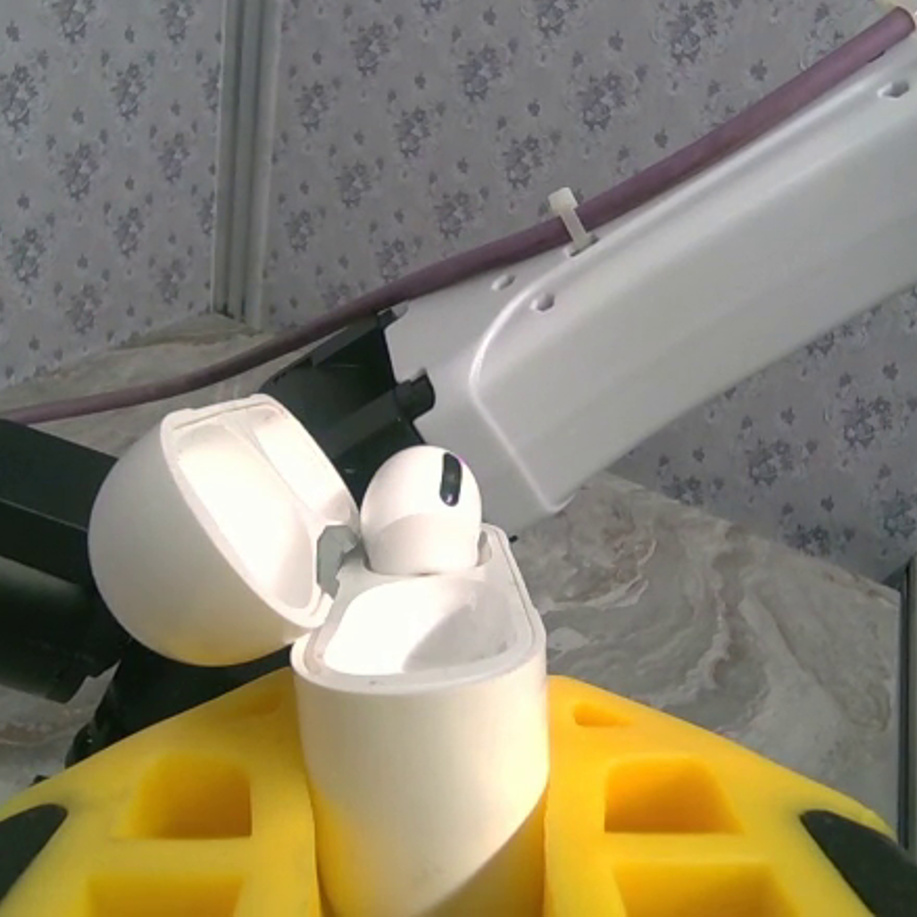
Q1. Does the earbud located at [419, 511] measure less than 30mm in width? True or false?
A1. True

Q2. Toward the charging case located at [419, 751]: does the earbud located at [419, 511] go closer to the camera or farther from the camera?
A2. closer

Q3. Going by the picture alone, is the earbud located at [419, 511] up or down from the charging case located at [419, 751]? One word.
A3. up

